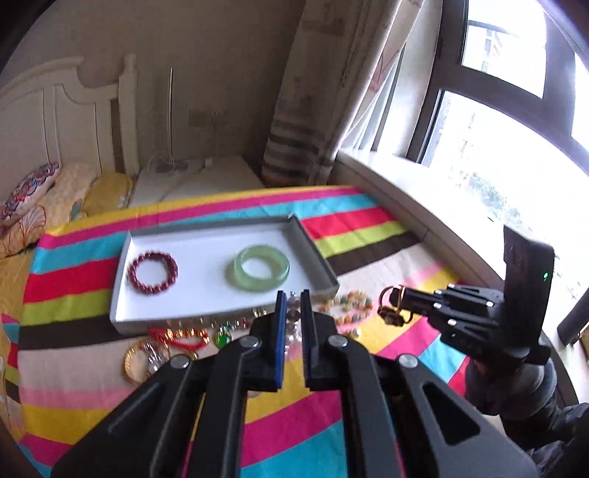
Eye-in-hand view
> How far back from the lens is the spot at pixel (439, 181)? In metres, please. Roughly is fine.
Approximately 0.71 m
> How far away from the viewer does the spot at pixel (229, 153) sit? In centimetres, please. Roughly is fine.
Approximately 106 cm
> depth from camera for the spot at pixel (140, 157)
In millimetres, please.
Approximately 840 mm
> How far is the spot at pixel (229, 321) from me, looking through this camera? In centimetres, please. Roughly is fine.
Approximately 24 cm
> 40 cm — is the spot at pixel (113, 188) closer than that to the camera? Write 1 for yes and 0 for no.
0
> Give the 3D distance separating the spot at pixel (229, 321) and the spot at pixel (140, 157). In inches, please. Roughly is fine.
Approximately 40 in
